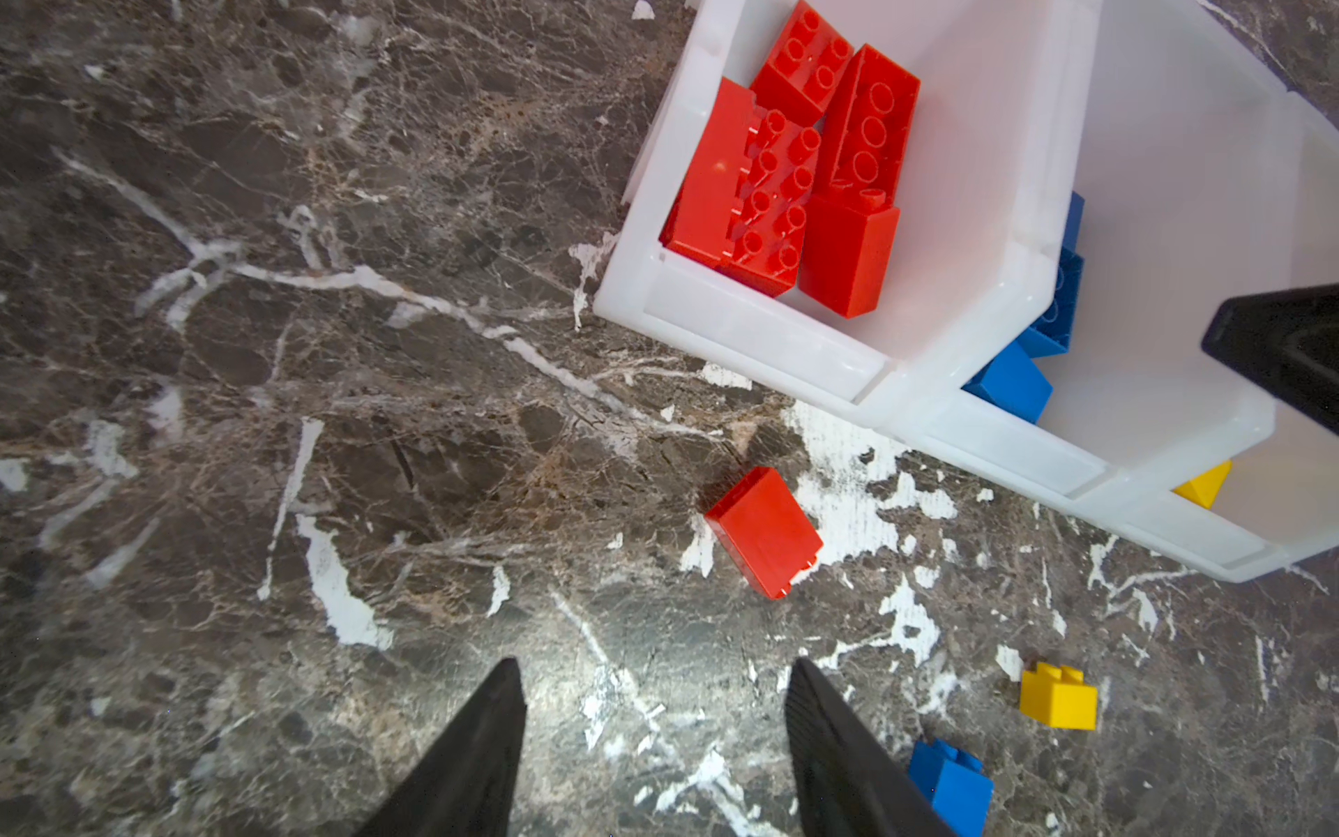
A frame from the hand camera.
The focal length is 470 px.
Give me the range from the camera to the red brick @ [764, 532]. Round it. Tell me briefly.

Maybe 19 centimeters.

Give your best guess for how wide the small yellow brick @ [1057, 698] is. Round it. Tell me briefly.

I'd put it at 4 centimeters.

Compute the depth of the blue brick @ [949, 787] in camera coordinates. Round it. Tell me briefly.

Roughly 21 centimeters from the viewpoint.

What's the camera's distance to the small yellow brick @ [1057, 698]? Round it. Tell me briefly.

It's about 23 centimeters away.

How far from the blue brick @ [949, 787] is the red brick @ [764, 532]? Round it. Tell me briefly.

Roughly 14 centimeters.

